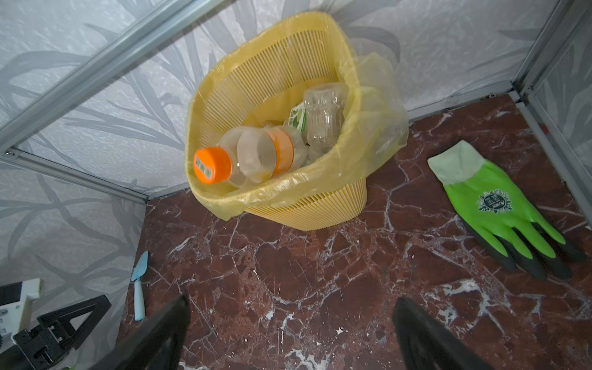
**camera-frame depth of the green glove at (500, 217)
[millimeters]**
About 346 millimeters from the camera.

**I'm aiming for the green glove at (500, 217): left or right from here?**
Right.

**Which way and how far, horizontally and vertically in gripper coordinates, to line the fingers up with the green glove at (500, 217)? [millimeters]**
The gripper should go 357 millimeters right and 112 millimeters down.

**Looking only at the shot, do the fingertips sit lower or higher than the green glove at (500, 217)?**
In the shot, the fingertips appear lower than the green glove at (500, 217).

